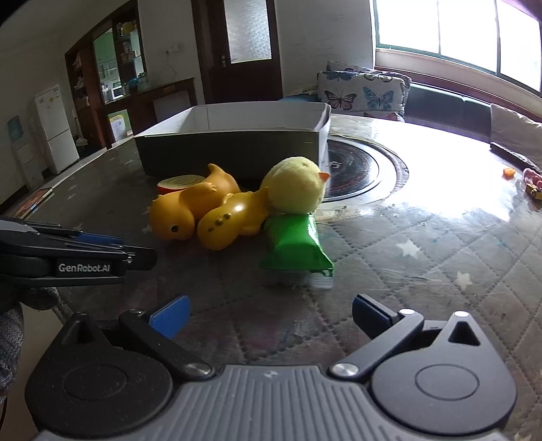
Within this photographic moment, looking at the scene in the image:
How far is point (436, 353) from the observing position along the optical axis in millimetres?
55

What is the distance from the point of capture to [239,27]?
1.904 meters

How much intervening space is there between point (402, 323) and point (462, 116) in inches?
81.28

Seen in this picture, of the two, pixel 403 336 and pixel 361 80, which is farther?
pixel 361 80

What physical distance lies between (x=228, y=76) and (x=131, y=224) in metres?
2.501

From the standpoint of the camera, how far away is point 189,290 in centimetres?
19.4

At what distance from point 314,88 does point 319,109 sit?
1542mm

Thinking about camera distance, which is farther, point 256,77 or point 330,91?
point 256,77

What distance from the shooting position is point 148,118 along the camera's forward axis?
2.500 m

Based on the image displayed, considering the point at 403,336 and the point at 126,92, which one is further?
the point at 126,92

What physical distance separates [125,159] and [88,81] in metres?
4.083

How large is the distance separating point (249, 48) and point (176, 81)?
844 mm

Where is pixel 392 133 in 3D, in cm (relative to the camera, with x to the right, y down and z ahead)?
(28.0, -23.4, 49.9)

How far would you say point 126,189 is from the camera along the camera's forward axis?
14.08 inches

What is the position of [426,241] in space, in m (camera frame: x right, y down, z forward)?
(0.155, 0.007, 0.216)

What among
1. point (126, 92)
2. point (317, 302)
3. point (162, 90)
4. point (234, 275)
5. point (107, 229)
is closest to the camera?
point (317, 302)

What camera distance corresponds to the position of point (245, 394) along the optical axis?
48mm

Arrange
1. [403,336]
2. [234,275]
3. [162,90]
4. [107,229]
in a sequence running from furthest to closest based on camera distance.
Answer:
[162,90] → [107,229] → [234,275] → [403,336]

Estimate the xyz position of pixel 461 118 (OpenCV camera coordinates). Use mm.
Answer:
(1426, -867, 1319)

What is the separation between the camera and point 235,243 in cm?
23.5

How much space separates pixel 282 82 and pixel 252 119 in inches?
70.06

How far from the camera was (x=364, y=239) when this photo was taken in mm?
227

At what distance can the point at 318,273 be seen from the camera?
0.199 meters
